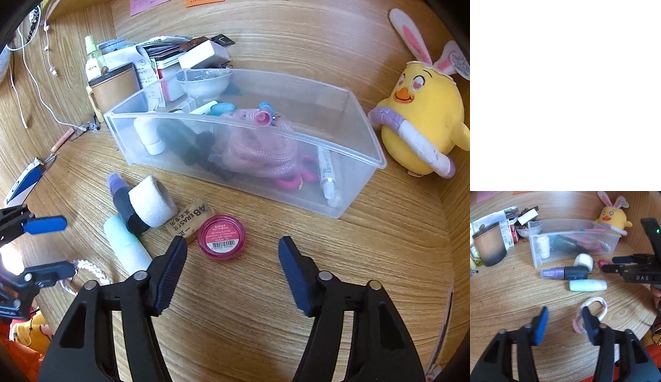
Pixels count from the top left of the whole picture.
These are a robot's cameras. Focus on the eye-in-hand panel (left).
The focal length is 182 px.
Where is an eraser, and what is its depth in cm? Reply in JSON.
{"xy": [189, 219], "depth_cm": 14.2}
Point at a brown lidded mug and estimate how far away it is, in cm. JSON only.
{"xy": [112, 87], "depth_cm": 21.3}
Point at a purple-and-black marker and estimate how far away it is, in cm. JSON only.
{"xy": [123, 202], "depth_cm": 13.6}
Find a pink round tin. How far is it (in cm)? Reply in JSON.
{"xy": [220, 237], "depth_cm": 13.1}
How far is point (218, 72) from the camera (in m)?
0.223
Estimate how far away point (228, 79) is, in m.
0.228
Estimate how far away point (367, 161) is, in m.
0.087
